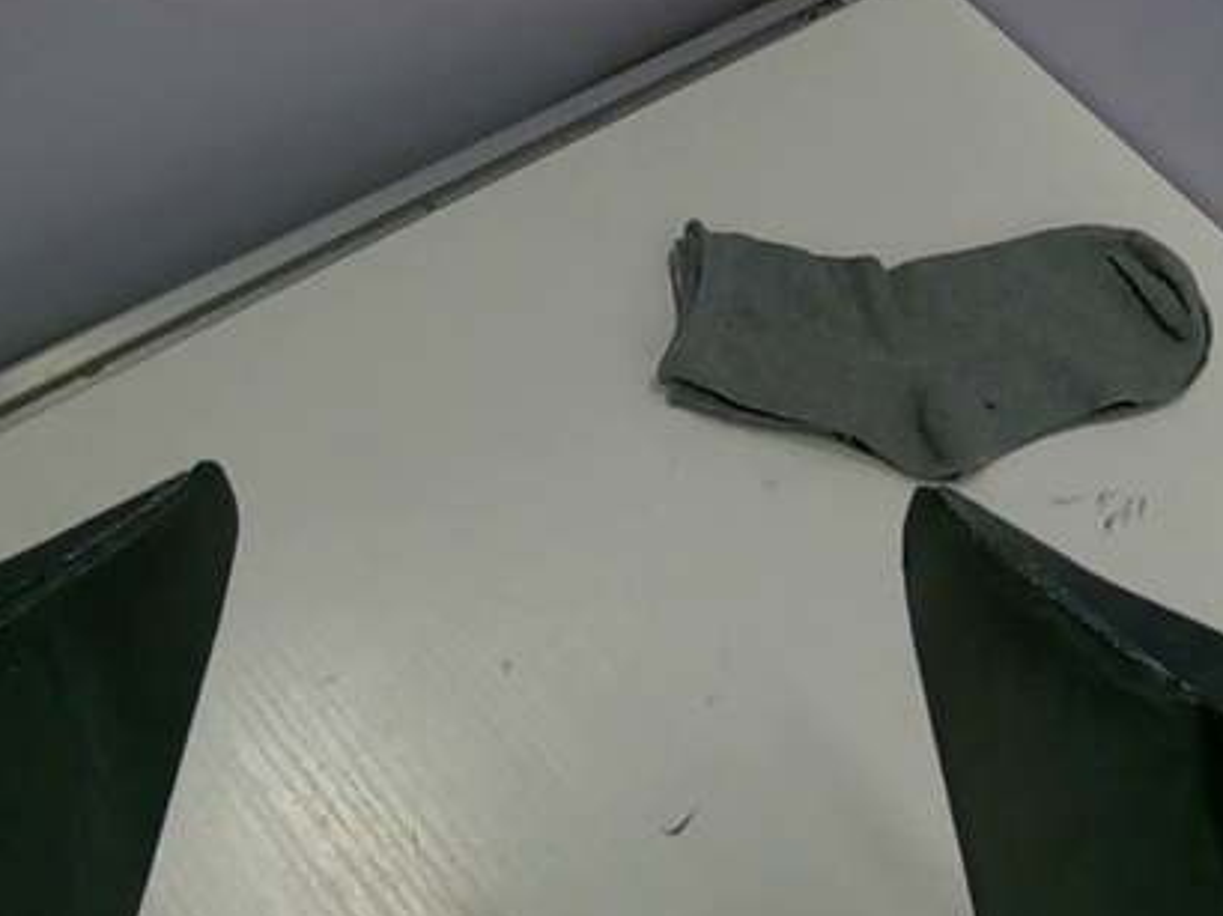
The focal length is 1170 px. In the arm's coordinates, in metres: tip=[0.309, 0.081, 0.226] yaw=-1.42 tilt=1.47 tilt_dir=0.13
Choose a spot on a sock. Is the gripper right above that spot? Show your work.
Sock: pixel (938, 362)
Spot straight below the gripper: (376, 845)
Offset right in the picture ≈ 0.188 m
Offset up in the picture ≈ 0.183 m
Picture right, in the arm's axes = (cos(yaw), sin(yaw)) = (cos(-1.42), sin(-1.42)) = (0.150, -0.989)
Picture up, in the arm's axes = (-sin(yaw), cos(yaw)) = (0.989, 0.150)
Move = offset right · picture right + offset up · picture up = 0.188 · (0.150, -0.989) + 0.183 · (0.989, 0.150) = (0.209, -0.158) m
Goal = tip + move = (0.309, 0.081) + (0.209, -0.158) = (0.518, -0.077) m
Length of the move = √(0.209² + (-0.158)²) = 0.262 m
Lined up (within 0.02 m)? 0.262 ≥ 0.02, so no
